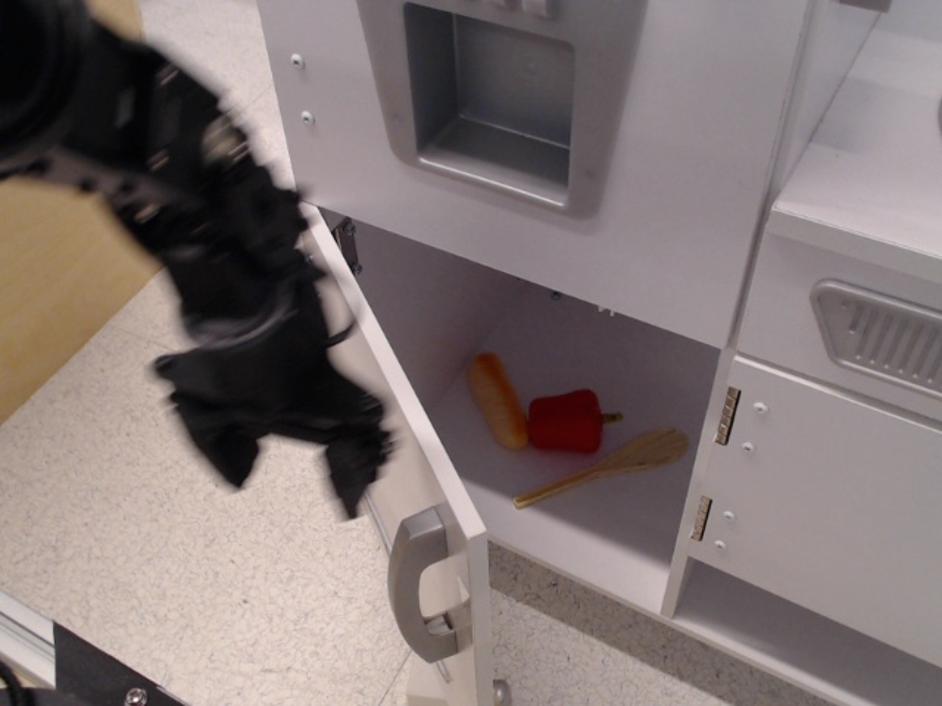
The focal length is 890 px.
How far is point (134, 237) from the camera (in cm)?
29.7
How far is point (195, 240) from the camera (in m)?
0.296
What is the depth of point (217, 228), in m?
0.300
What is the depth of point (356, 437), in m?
0.352
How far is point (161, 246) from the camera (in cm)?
29.6
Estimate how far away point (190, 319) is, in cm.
32.0
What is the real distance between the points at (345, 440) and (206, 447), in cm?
7.2
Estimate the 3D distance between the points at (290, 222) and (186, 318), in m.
0.051
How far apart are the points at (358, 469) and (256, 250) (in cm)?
10.7
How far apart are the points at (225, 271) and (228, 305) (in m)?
0.017
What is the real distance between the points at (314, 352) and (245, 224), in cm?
9.1
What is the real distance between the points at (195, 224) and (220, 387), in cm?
8.0
